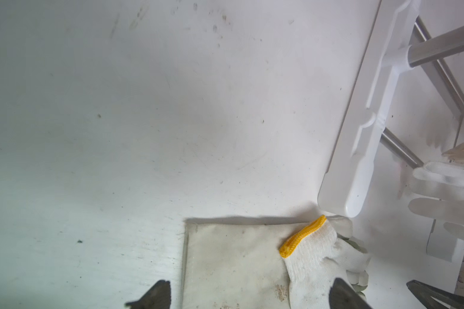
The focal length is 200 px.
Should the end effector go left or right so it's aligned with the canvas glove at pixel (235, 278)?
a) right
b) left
b
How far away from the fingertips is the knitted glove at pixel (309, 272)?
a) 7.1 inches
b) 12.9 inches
a
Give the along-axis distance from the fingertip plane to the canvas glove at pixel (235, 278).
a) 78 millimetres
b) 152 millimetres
a
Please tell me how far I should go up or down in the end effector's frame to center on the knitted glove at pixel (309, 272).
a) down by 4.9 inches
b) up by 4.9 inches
a
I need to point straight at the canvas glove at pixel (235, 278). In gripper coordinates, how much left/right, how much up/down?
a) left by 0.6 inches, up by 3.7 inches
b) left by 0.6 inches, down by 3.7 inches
b
